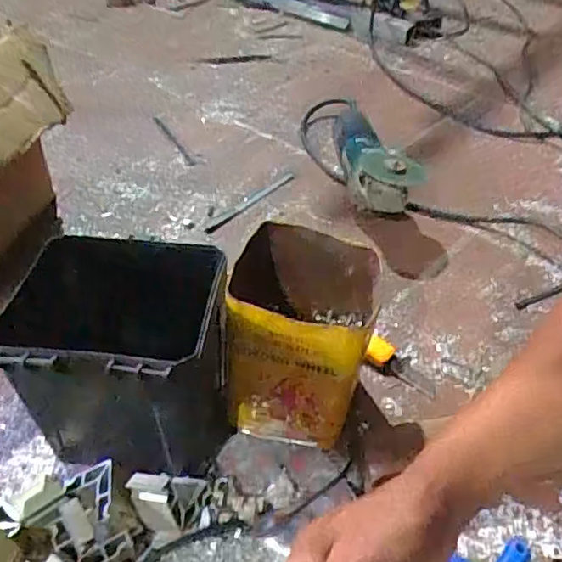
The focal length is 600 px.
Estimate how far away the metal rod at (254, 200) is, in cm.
85.9
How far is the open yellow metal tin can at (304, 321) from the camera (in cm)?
54.6
